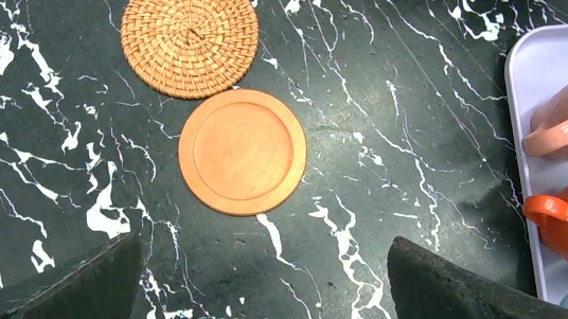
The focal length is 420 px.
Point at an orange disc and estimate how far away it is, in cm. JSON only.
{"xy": [244, 141], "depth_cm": 29.4}
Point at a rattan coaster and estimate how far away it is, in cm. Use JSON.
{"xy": [189, 30], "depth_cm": 29.8}
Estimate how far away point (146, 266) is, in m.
0.288
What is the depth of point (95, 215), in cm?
28.9
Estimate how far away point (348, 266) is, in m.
0.294
